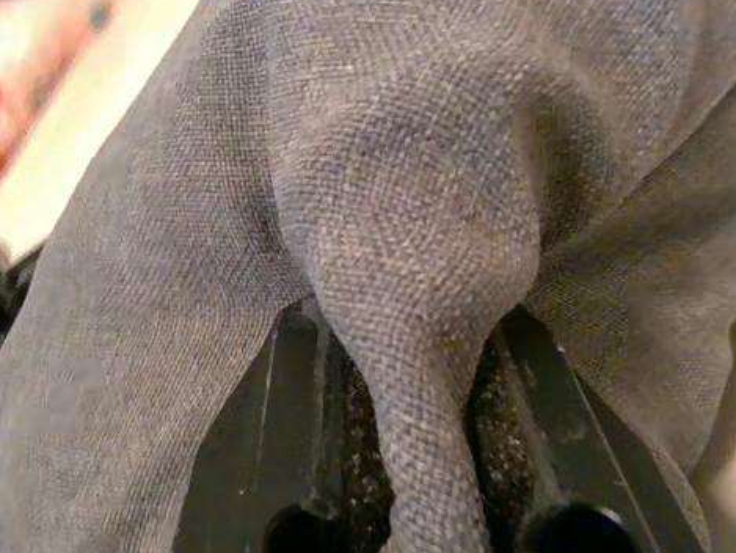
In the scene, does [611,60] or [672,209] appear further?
[672,209]

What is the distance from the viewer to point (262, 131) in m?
0.090

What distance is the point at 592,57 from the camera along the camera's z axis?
0.263 ft

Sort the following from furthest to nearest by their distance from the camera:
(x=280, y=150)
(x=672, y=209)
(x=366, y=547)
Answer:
(x=672, y=209) > (x=280, y=150) > (x=366, y=547)

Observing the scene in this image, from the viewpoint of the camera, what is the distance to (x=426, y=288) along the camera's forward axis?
2.56 inches

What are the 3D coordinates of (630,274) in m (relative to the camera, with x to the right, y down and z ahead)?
(0.043, -0.001, 0.109)

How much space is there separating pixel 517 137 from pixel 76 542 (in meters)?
0.089

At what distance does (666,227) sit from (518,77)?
0.054m

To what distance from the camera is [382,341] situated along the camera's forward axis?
64 mm

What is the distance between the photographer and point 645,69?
3.27 inches

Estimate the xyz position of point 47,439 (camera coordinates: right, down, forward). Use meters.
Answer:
(-0.056, 0.029, 0.110)

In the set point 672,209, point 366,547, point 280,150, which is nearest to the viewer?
point 366,547

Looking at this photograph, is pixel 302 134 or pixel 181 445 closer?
pixel 302 134

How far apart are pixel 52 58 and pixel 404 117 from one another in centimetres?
96.8

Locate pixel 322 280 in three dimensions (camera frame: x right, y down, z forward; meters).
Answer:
(-0.005, 0.000, 0.068)

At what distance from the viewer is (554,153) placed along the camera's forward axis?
77 mm

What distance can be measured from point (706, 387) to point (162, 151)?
100 millimetres

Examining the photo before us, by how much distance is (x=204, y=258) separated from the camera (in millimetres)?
105

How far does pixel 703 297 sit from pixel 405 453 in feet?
0.238

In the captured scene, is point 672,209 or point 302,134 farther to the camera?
point 672,209

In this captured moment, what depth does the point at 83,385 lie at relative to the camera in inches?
4.34

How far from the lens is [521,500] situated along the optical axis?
2.39 inches

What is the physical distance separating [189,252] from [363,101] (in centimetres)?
4.9
